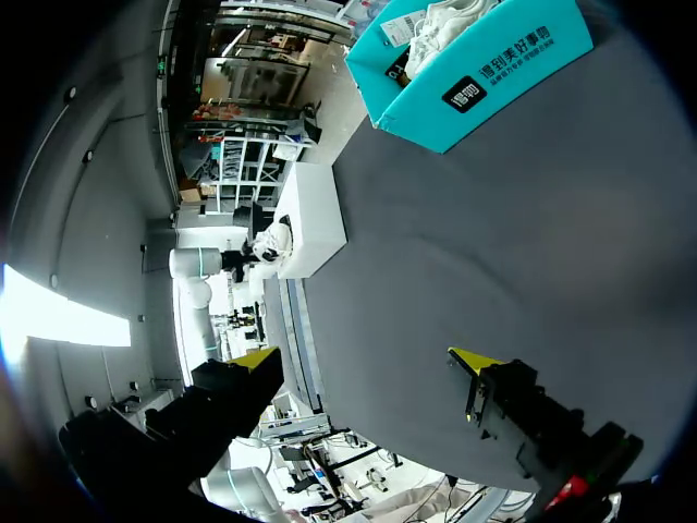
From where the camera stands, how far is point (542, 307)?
0.240 metres

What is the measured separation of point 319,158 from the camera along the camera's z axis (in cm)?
289.1

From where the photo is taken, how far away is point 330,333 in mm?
834

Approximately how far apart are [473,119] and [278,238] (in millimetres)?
599

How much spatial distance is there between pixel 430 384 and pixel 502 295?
246 millimetres

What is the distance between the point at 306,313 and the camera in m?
1.059

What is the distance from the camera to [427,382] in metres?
0.428

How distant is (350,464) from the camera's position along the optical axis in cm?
260.1

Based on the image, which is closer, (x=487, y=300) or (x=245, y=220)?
(x=487, y=300)

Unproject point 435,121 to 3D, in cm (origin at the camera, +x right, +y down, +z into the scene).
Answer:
(10.6, -22.2, 28.3)

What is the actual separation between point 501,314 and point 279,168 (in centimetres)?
464.6

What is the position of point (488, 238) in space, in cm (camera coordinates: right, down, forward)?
(19.0, -4.6, 31.3)

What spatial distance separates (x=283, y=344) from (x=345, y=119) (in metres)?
2.461

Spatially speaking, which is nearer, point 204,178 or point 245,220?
point 204,178

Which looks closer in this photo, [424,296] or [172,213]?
[424,296]

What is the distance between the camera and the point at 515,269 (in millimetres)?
277

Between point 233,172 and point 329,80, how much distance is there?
2.229 meters

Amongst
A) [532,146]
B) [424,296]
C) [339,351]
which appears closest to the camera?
[532,146]

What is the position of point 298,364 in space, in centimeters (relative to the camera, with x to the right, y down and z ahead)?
(-42.4, 61.9, 134.0)

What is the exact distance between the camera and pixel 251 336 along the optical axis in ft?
12.639

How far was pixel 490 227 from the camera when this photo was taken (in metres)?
0.308

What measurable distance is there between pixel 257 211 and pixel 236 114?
164.4 centimetres

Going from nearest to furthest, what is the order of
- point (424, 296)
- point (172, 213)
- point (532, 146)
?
point (532, 146)
point (424, 296)
point (172, 213)
